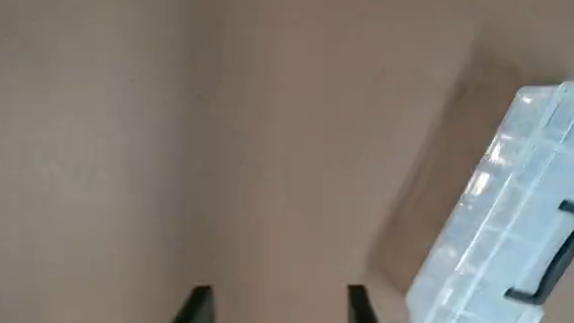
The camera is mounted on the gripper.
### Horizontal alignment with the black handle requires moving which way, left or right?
Pretty sure it's right.

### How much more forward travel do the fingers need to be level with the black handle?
Approximately 10.7 inches.

